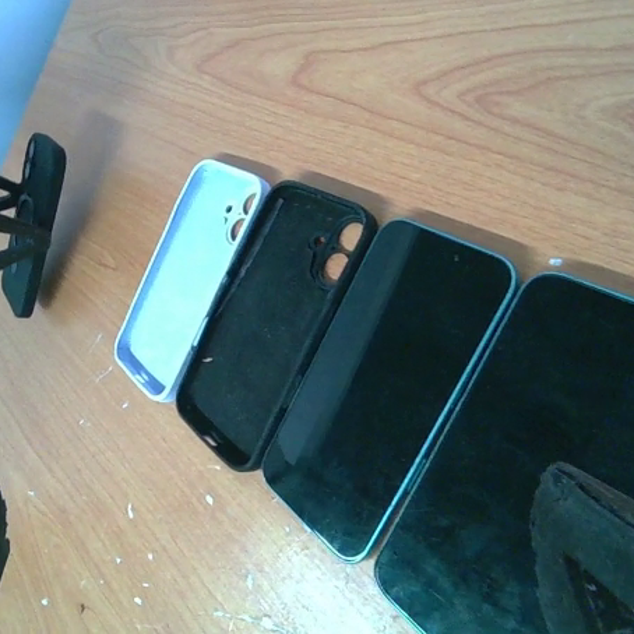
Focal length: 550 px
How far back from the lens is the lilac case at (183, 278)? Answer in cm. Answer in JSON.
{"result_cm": 35.8}
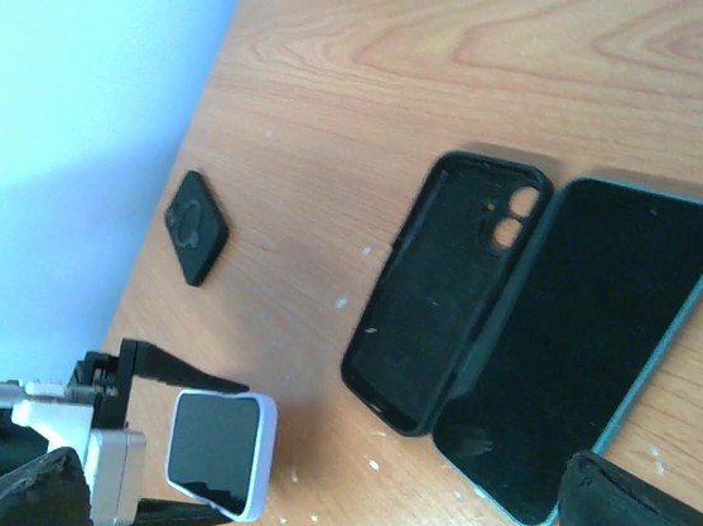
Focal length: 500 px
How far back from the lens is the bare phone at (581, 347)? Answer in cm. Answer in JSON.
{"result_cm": 20.4}
